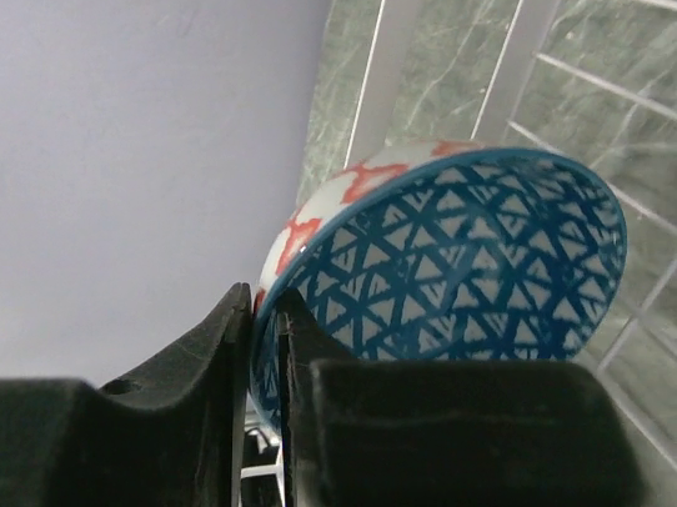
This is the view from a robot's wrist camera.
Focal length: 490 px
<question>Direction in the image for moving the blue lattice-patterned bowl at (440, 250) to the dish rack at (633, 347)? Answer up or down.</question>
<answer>down</answer>
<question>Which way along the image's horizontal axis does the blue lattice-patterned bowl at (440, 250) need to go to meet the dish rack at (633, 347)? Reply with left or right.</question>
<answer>right</answer>
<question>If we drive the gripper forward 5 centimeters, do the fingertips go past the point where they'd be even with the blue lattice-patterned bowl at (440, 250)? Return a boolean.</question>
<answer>true</answer>
